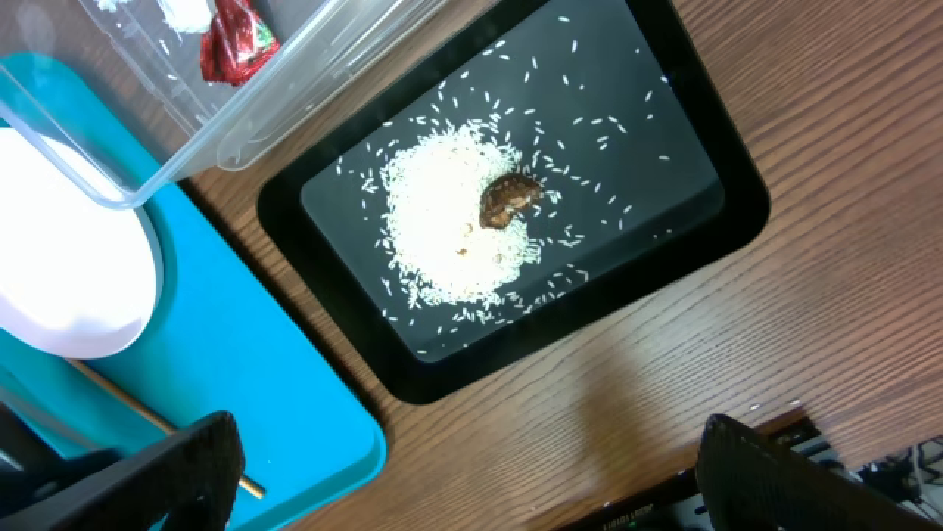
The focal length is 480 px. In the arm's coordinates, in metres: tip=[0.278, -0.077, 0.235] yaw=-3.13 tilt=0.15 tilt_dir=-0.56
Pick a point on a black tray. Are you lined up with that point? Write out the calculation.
Black tray: at (672, 164)
Going straight down, the gripper lands at: (514, 200)
Gap right in the image ≈ 0.097 m
Gap up in the image ≈ 0.022 m
Image right, in the arm's axes = (cos(yaw), sin(yaw)) = (cos(-3.13), sin(-3.13)) = (-1.000, -0.012)
Image up, in the arm's axes = (-sin(yaw), cos(yaw)) = (0.012, -1.000)
Move = gap right · image right + gap up · image up = 0.097 · (-1.000, -0.012) + 0.022 · (0.012, -1.000) = (-0.097, -0.023) m
New position = tip + move = (0.278, -0.077) + (-0.097, -0.023) = (0.181, -0.100) m
Length of the move = √((-0.097)² + (-0.023)²) = 0.100 m
Lined up (within 0.02 m)? 0.100 ≥ 0.02, so no
